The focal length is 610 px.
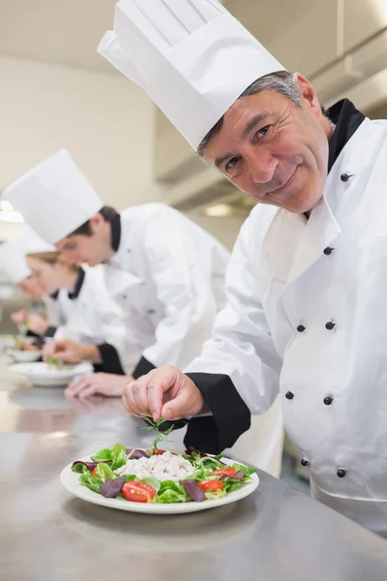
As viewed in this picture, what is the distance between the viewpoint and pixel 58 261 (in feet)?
11.6

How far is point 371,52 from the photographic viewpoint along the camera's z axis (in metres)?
2.26

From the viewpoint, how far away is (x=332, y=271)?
1.03m

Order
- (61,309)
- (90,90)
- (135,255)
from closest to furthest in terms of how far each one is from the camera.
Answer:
(135,255) → (61,309) → (90,90)

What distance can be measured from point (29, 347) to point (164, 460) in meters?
2.45

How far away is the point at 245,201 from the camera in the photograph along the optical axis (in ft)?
12.6

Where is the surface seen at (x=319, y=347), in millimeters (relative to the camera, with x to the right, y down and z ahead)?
(215, 96, 1030)

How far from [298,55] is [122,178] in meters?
2.53

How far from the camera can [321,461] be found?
1036mm

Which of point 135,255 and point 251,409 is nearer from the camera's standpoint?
point 251,409

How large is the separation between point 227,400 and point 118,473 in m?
0.35

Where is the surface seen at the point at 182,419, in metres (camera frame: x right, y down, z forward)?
(-0.02, 0.24, 1.12)

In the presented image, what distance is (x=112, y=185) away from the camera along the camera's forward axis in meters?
4.96

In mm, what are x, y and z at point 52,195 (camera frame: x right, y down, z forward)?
(-516, -349, 2219)

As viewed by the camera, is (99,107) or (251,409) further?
(99,107)

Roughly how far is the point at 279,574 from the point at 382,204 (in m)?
0.65

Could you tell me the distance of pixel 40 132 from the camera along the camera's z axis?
15.6 ft

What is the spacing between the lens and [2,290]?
562 centimetres

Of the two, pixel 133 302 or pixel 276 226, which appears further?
pixel 133 302

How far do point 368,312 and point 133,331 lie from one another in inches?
57.3

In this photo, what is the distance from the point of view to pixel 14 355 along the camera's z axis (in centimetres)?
270

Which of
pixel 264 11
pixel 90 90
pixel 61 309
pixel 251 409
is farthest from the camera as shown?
pixel 90 90

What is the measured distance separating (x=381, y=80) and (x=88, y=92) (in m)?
3.30
